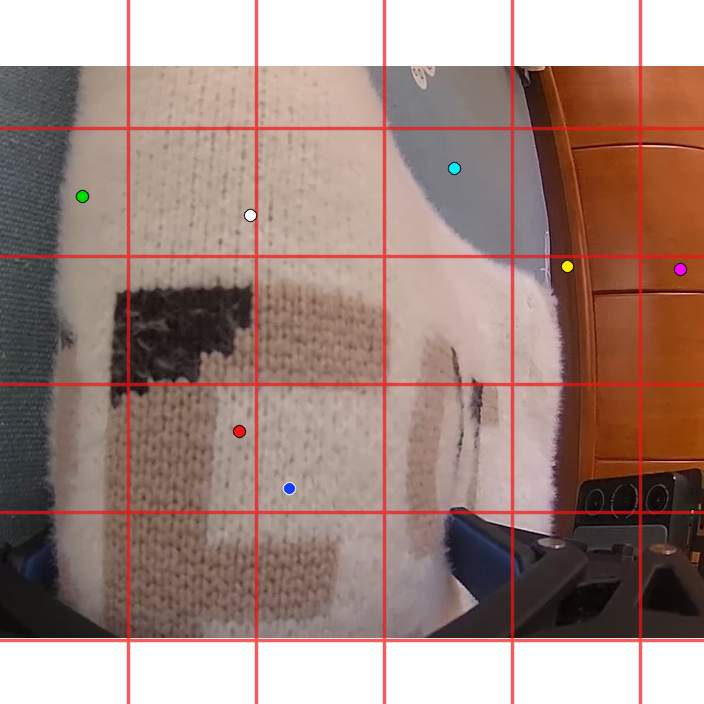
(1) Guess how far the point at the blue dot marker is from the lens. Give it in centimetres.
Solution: 9.3cm
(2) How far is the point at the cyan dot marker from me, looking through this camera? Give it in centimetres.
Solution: 37.6cm
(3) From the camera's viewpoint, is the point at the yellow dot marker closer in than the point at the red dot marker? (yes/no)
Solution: No
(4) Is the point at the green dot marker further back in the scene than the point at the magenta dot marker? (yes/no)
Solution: No
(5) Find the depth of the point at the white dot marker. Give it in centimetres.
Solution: 9.6cm
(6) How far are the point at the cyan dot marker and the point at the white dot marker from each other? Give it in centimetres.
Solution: 31.8cm
